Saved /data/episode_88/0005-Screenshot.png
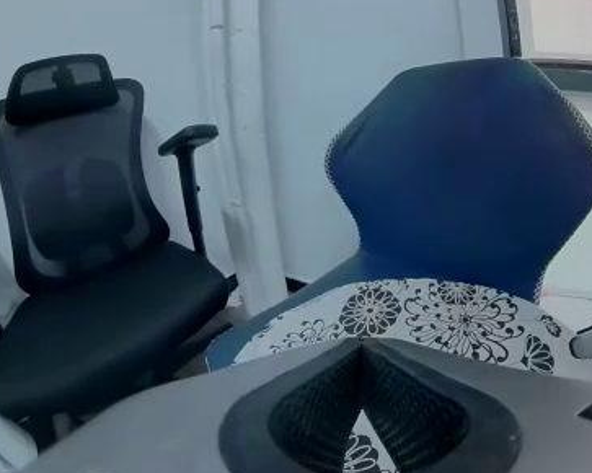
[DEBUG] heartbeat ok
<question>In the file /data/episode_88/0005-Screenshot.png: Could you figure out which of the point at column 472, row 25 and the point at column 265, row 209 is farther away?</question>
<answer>The point at column 265, row 209 is farther.</answer>
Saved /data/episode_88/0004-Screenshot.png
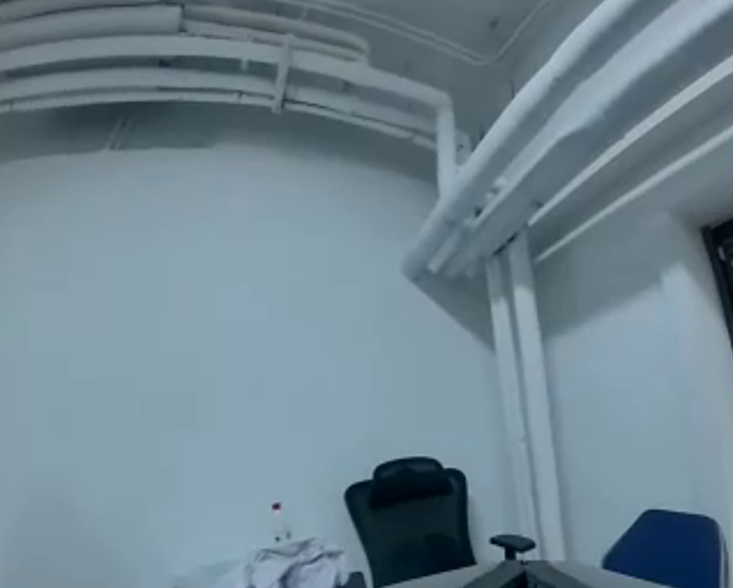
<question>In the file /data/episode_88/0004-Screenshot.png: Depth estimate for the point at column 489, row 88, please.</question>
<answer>It's about 72.6 inches away.</answer>
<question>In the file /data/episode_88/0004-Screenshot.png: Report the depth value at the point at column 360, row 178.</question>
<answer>78.8 inches, roughly.</answer>
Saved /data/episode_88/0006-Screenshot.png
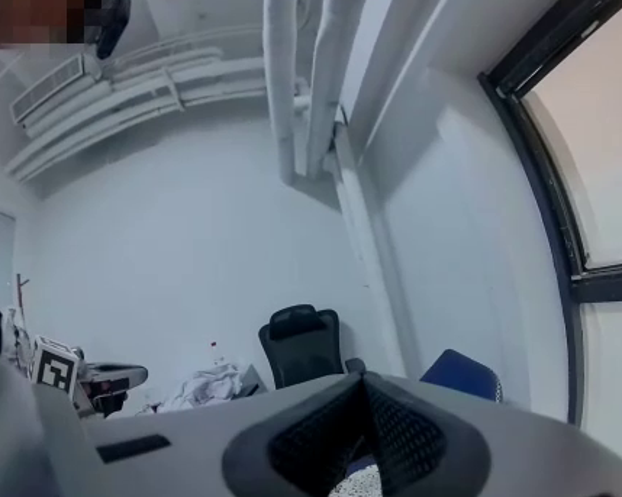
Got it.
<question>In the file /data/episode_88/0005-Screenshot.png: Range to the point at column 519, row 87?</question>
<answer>Around 9.0 inches.</answer>
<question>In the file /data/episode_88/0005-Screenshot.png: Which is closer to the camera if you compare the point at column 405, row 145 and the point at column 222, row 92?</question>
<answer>The point at column 405, row 145, it seems.</answer>
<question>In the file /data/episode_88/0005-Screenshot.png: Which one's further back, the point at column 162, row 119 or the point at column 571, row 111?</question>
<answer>Farther: the point at column 162, row 119</answer>
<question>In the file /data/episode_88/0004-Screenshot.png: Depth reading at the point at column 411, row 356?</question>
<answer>Somewhere near 64.4 inches.</answer>
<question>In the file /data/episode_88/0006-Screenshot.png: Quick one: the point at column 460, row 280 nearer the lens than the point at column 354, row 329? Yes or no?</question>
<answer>Yes</answer>
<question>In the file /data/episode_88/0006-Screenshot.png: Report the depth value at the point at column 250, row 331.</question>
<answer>It's 55.2 inches away.</answer>
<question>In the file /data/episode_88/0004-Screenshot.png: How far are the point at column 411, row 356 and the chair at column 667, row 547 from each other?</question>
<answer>Roughly 51.4 inches.</answer>
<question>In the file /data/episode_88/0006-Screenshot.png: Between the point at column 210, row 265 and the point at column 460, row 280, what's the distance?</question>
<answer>Roughly 57.6 inches in a straight line.</answer>
